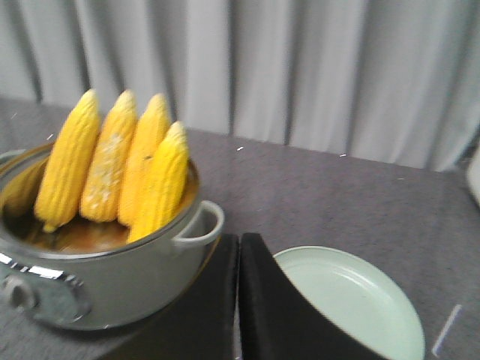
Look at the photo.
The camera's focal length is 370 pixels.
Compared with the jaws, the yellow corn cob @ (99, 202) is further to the left in the image.
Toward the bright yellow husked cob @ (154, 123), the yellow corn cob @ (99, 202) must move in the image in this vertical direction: up.
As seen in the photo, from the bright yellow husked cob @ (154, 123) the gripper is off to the right.
